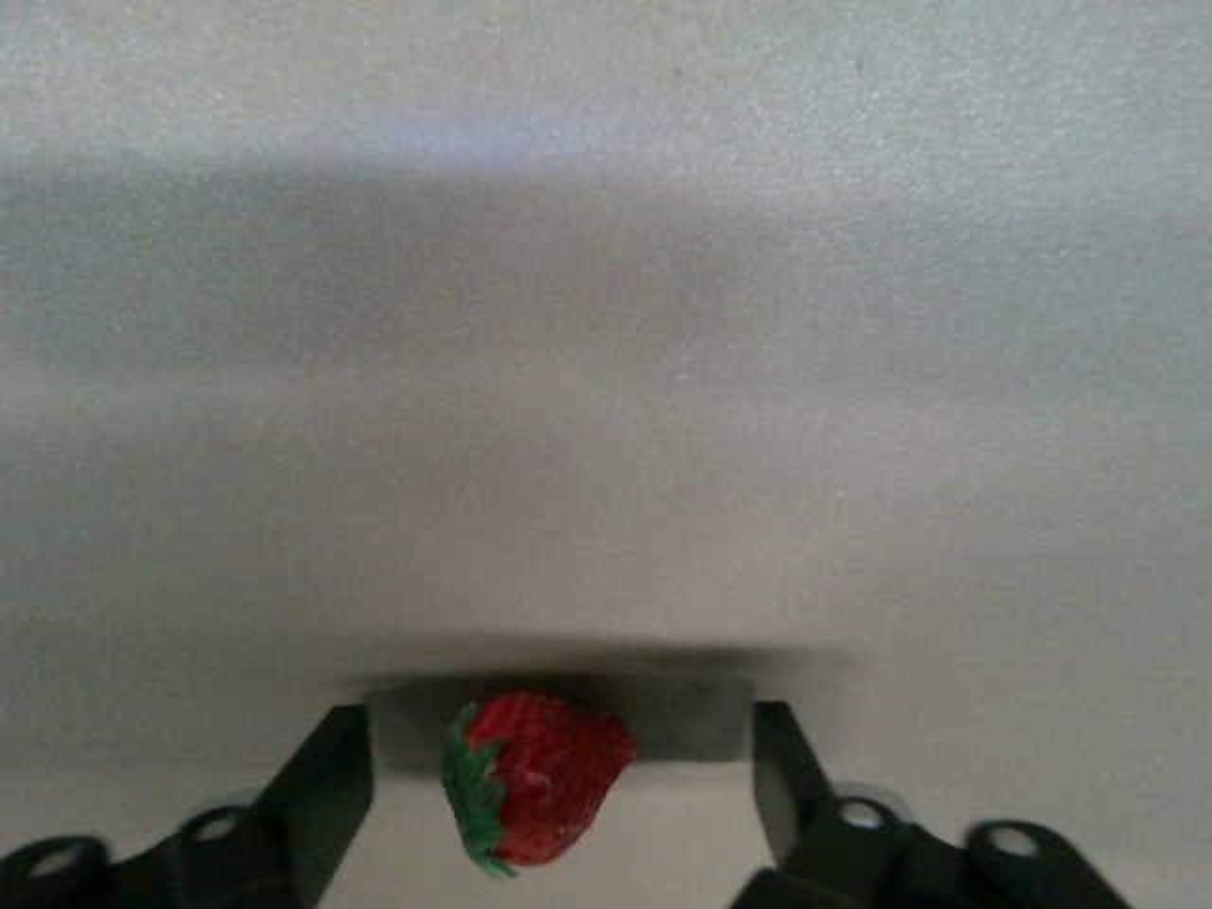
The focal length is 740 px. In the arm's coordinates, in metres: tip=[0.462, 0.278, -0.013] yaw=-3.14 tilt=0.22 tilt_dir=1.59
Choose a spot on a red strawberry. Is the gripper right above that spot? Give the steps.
Red strawberry: at (533, 762)
Spot straight below the gripper: (562, 724)
Offset right in the image: about -0.004 m
Offset up in the image: about 0.015 m (measured parallel to the ground, though from here the point appears below the landing spot)
Image right, in the arm's axes = (cos(yaw), sin(yaw)) = (cos(-3.14), sin(-3.14)) = (-1.000, -0.002)
Image up, in the arm's axes = (-sin(yaw), cos(yaw)) = (0.002, -1.000)
Move = offset right * image right + offset up * image up = -0.004 * (-1.000, -0.002) + 0.015 * (0.002, -1.000) = (0.004, -0.015) m
Goal = tip + move = (0.462, 0.278) + (0.004, -0.015) = (0.466, 0.263) m
Length of the move = sqrt(0.004^2 + (-0.015)^2) = 0.016 m
Lined up (within 0.02 m)? 0.016 < 0.02, so yes
